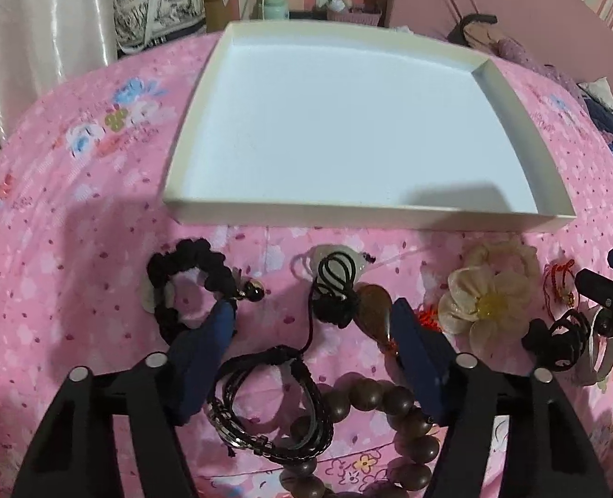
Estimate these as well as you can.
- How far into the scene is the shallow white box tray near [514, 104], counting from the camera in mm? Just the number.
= 228
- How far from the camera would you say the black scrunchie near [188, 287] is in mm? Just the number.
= 167
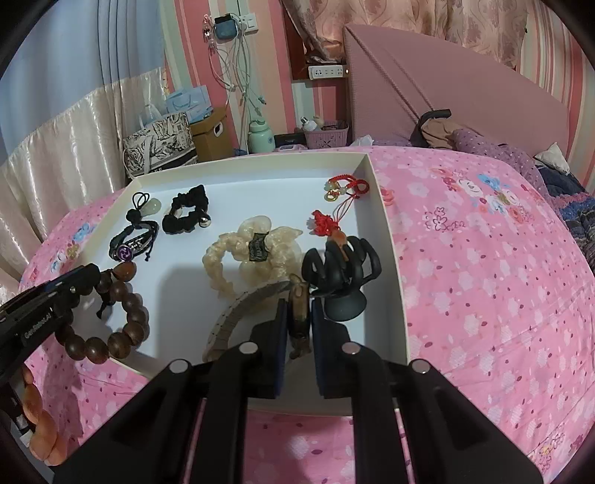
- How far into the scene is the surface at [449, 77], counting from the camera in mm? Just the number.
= 642
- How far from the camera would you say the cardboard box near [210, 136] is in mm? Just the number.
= 749
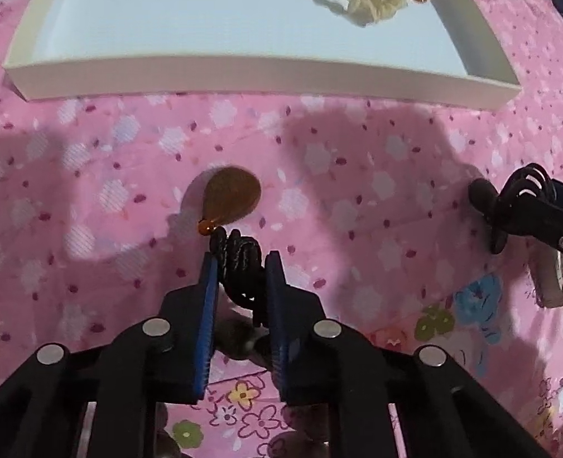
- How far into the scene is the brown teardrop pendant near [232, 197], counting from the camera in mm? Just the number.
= 153
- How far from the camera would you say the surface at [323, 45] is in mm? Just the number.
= 197
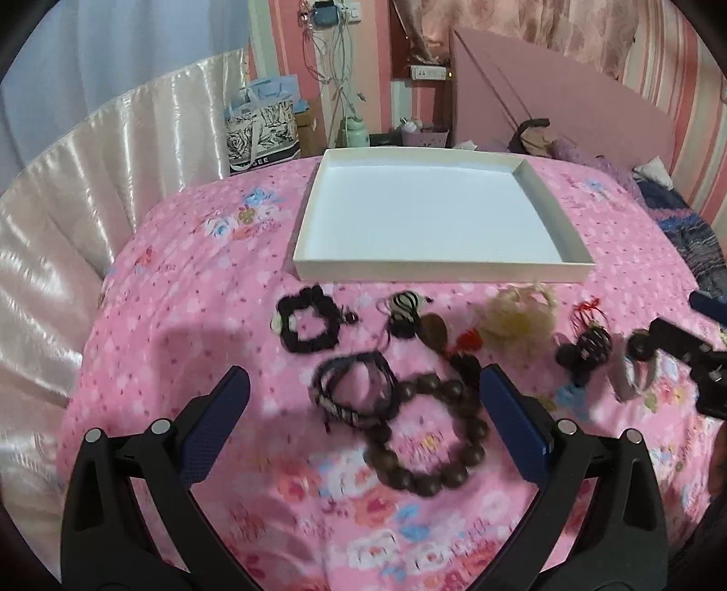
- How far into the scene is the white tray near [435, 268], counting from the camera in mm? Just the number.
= 254
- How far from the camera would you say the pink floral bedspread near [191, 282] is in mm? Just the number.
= 276
